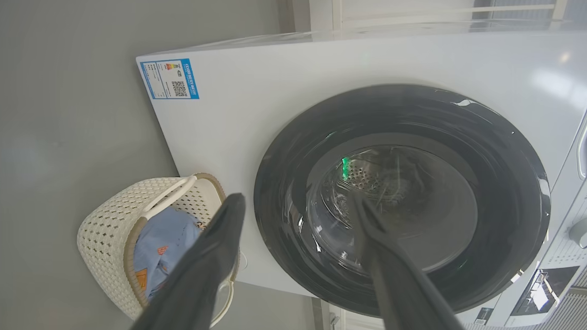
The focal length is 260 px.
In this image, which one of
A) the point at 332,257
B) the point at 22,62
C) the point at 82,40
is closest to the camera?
the point at 22,62

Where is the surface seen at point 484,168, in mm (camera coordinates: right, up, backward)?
(267, -6, -355)

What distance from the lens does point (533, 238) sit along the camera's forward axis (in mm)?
371

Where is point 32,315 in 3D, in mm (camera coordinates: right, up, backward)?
(-345, -199, -346)

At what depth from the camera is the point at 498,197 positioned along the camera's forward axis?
1.212 feet

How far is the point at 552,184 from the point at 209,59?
537 mm

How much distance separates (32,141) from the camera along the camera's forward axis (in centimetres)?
32.9

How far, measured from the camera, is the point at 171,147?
1.686 ft

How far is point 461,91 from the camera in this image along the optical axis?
1.084 feet

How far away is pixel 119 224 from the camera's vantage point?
0.36 metres

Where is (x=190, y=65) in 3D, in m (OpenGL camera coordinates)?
(-0.166, 0.160, -0.415)

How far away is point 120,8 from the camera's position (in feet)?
1.38

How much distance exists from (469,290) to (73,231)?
2.110ft

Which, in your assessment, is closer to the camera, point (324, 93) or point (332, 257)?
point (324, 93)

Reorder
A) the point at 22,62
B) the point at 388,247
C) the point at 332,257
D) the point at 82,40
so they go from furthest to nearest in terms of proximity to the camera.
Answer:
the point at 332,257, the point at 82,40, the point at 22,62, the point at 388,247

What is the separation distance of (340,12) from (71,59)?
76.2cm

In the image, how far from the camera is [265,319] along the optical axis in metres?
1.12

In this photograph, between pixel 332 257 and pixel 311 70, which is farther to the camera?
pixel 332 257

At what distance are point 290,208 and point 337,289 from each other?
209 millimetres

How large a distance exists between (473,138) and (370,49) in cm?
17.8

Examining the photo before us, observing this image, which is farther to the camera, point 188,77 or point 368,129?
point 188,77

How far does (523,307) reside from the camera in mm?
493

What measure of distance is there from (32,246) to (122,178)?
148mm
